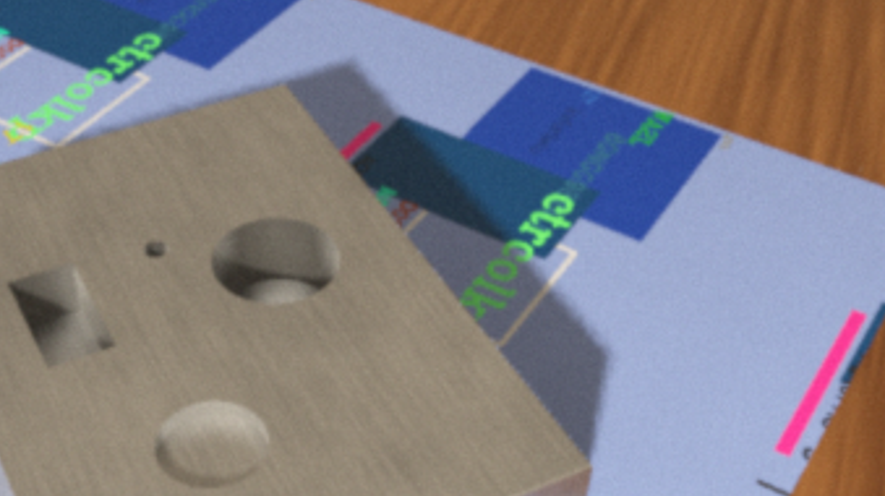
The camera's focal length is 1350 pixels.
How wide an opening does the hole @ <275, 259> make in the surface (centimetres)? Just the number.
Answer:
3
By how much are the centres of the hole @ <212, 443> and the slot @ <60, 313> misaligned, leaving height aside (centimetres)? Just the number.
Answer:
6
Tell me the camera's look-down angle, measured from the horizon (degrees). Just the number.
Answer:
41
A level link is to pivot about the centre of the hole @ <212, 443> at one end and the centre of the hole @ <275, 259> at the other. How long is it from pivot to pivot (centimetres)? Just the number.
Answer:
6
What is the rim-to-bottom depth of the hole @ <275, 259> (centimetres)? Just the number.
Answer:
2
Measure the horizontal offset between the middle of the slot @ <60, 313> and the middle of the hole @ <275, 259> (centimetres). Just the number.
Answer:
5
